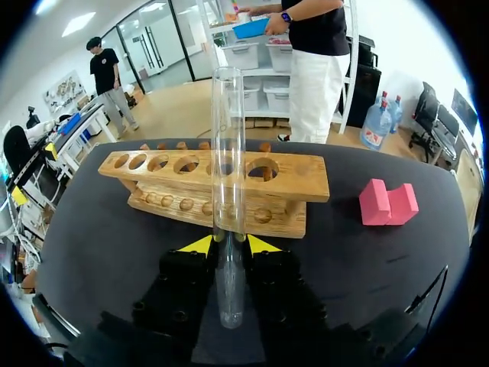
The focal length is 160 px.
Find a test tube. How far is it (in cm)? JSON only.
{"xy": [228, 170], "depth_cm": 9.6}
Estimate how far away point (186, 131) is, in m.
1.736
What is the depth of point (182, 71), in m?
2.883
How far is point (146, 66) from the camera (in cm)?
285.1
